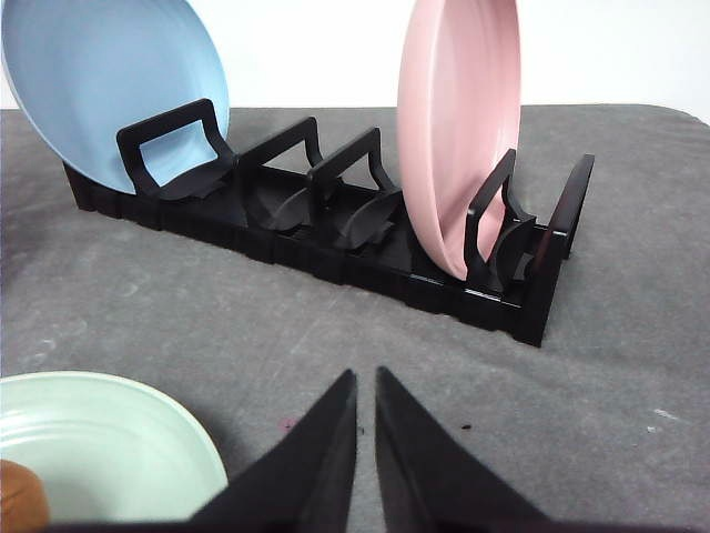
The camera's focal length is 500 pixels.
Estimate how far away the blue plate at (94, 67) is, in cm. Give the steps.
Actual size ≈ 18.4 cm
Edges: (16, 96), (227, 96)
Size in the image = 227 - 16 = 211 px
Depth = focal length × actual size / size in the image = 500 × 18.4 / 211 = 43.6 cm
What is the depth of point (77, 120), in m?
0.394
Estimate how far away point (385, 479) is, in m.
0.101
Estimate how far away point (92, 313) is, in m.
0.325
